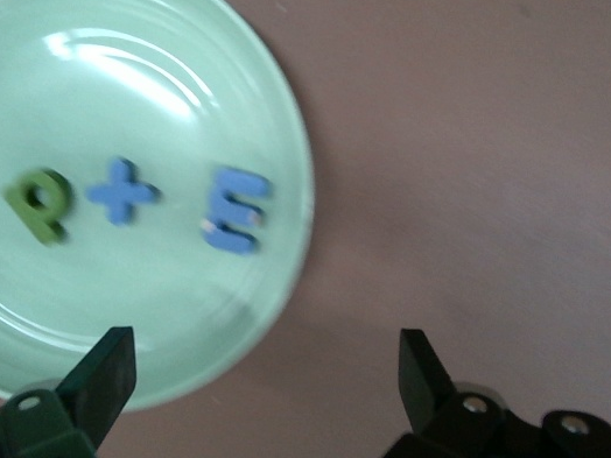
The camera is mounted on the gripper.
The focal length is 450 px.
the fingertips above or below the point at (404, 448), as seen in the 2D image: Above.
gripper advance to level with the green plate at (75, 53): 4.4 cm.
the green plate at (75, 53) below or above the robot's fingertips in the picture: Above.
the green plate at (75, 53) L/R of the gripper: Left.
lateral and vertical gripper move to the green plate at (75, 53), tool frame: Left: 8.7 cm; up: 11.6 cm.
